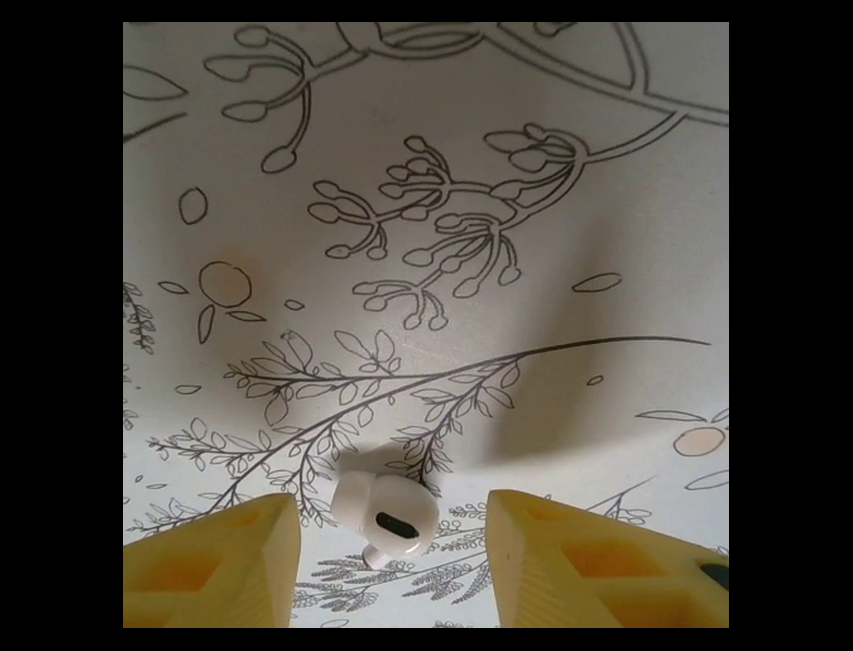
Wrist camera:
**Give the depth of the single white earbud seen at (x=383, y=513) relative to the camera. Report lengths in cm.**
Approx. 9.6 cm.

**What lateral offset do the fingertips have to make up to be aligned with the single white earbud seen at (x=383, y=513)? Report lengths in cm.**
Left 0.2 cm.

